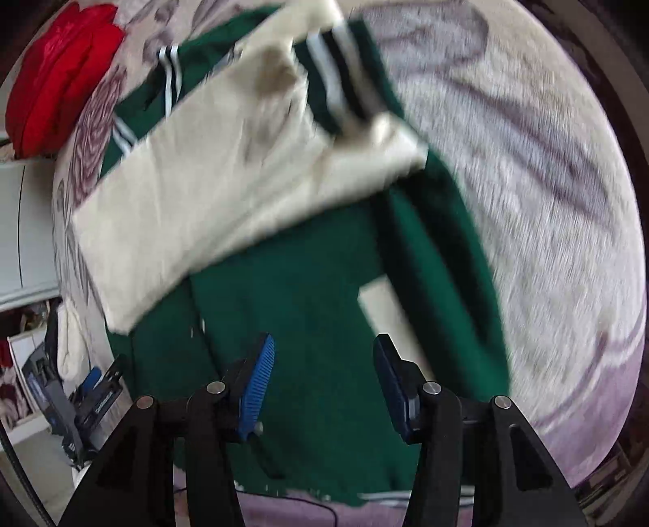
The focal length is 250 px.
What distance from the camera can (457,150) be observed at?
0.151 meters

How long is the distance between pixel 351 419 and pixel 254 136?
224 millimetres

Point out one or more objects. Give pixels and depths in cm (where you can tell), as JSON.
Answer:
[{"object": "blanket", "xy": [527, 203], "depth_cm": 13.6}, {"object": "red garment", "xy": [56, 77]}]

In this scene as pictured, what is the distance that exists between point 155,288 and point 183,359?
0.263ft

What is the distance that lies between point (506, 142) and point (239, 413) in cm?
23.5

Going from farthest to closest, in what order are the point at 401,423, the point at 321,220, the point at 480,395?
1. the point at 321,220
2. the point at 480,395
3. the point at 401,423

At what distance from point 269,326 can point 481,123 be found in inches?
9.31

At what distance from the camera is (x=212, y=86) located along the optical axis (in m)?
0.154

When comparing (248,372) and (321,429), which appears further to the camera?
(321,429)

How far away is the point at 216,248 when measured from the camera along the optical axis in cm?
20.0

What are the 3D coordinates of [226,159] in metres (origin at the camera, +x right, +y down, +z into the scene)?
(-0.072, -0.089, 0.165)

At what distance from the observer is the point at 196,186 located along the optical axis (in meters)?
0.176

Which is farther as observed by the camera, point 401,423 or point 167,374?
point 167,374

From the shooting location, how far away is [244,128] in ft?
0.512

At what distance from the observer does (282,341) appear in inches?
7.52

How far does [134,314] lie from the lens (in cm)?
24.3

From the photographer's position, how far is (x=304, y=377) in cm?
18.4

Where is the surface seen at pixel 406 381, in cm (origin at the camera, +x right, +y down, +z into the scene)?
(2.9, 3.7, 8.0)
